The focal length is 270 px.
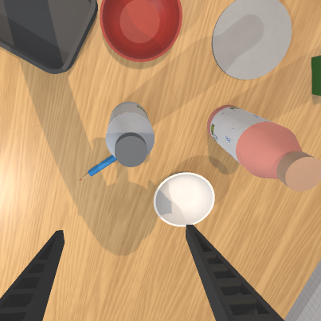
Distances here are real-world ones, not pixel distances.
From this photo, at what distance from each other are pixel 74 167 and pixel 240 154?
0.754 feet

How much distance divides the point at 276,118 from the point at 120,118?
23.5 centimetres

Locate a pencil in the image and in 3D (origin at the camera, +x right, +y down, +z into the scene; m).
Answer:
(99, 167), at (-0.088, 0.010, 0.374)

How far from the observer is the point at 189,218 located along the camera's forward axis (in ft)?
1.354

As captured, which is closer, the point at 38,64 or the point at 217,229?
the point at 38,64

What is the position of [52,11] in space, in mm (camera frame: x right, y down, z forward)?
(-129, -178, 303)

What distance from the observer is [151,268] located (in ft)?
1.514

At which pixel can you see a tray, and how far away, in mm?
[24,9], 299 mm

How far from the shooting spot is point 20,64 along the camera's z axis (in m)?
0.321

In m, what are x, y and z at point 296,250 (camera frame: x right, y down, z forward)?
(0.227, 0.151, 0.481)

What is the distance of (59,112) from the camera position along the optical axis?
34.9 centimetres

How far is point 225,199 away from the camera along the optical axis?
429 mm

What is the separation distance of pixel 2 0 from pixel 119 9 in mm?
137

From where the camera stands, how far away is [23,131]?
1.153ft

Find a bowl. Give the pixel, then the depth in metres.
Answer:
[141,15], 0.318 metres

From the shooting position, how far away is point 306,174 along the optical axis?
22.5cm

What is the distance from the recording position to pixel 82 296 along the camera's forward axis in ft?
1.529

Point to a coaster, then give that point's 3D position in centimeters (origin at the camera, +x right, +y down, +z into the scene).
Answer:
[252, 36], at (11.3, -15.5, 34.4)

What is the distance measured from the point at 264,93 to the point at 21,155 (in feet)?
1.140

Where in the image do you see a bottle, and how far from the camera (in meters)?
(130, 133), 0.245 meters
